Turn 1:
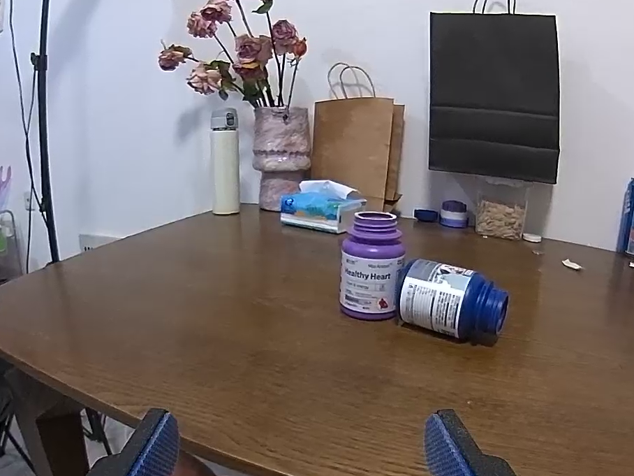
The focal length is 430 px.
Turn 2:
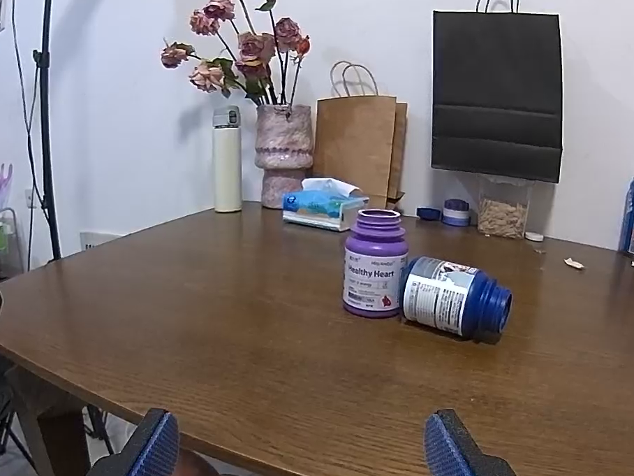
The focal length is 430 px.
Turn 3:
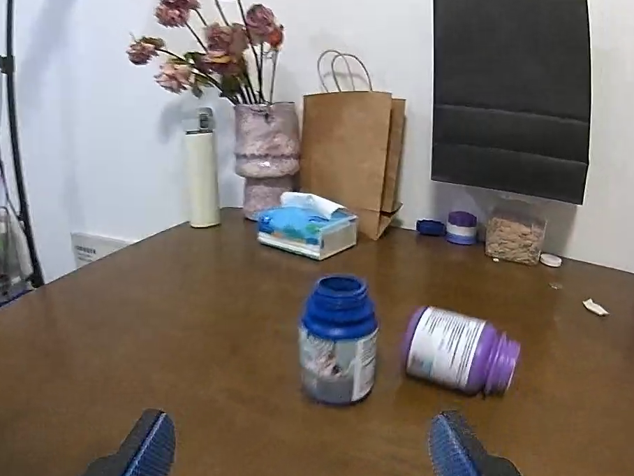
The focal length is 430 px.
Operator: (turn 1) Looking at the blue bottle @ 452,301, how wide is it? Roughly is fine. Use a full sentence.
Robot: A gripper closing on the blue bottle @ 452,301 needs an opening of about 7 centimetres.
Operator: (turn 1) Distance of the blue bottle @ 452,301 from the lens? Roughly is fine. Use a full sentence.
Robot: The picture puts the blue bottle @ 452,301 at a depth of 36 centimetres.
